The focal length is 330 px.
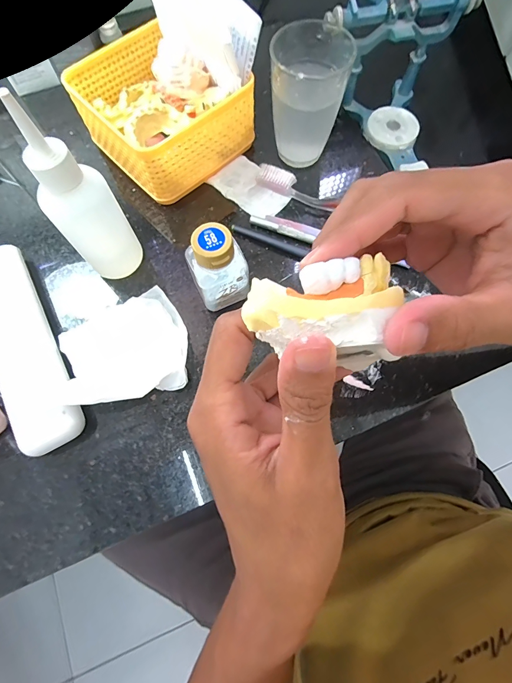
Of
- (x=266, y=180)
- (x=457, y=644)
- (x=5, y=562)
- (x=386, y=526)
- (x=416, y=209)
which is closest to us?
(x=416, y=209)

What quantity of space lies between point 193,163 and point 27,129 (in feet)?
0.492

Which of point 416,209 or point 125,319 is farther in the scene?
point 125,319

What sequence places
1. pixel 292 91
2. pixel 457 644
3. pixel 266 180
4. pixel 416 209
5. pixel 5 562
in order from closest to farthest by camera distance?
pixel 416 209, pixel 457 644, pixel 5 562, pixel 292 91, pixel 266 180

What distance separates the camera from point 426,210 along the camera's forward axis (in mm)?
124

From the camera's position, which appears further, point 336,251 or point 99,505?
point 99,505

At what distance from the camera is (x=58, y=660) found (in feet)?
2.722

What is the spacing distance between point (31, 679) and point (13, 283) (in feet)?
3.386

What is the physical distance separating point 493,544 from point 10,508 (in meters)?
0.372

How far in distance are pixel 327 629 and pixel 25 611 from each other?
0.915 meters

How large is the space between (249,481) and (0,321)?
0.259 meters

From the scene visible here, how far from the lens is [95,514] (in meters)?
0.240

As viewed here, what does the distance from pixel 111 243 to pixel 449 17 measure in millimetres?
391

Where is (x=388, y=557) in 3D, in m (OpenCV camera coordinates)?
(0.130, 0.212, 0.327)

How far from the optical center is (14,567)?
229 mm

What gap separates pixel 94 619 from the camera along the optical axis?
0.927 meters

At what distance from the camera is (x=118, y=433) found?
0.852ft

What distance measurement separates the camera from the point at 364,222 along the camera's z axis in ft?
0.408

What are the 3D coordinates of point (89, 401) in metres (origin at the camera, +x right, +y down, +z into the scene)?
(-0.122, 0.044, 0.243)

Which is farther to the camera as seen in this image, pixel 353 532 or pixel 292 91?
pixel 353 532

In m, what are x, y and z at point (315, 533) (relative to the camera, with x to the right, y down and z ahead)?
(0.022, 0.071, 0.123)

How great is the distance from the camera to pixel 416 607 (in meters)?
0.256

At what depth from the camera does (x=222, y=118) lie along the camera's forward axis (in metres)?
0.295
